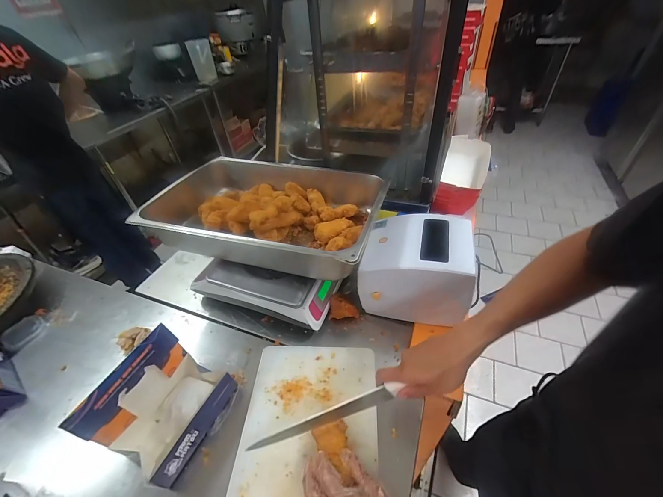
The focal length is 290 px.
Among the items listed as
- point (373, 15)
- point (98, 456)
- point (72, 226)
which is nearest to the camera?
point (98, 456)

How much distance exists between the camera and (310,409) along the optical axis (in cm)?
51.7

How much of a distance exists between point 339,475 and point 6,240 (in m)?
2.35

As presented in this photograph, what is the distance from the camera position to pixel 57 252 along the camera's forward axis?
5.307 feet

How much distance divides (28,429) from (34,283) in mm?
402

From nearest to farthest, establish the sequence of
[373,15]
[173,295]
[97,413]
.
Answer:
[97,413]
[173,295]
[373,15]

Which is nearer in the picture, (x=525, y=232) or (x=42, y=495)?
(x=42, y=495)

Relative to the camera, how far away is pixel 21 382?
59.6 centimetres

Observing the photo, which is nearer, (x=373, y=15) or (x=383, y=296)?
(x=383, y=296)

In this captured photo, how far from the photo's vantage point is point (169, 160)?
2.53 metres

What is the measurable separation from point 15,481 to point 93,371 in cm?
18.4

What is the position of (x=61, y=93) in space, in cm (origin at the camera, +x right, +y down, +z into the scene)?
(-112.4, -64.4, 121.4)

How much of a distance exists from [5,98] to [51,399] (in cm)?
111.6

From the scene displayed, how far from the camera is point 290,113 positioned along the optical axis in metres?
1.23

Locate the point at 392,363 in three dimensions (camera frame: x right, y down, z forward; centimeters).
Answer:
(12.0, 22.7, 57.4)

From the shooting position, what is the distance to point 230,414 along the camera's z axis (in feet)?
1.76

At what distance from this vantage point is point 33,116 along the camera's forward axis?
1.11 meters

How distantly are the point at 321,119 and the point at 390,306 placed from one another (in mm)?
460

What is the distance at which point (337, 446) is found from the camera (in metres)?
0.45

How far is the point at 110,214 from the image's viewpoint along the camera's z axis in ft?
4.71

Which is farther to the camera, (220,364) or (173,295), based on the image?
(173,295)

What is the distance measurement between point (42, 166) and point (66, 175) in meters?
0.08

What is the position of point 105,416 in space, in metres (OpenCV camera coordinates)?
(-0.334, 0.249, 0.431)
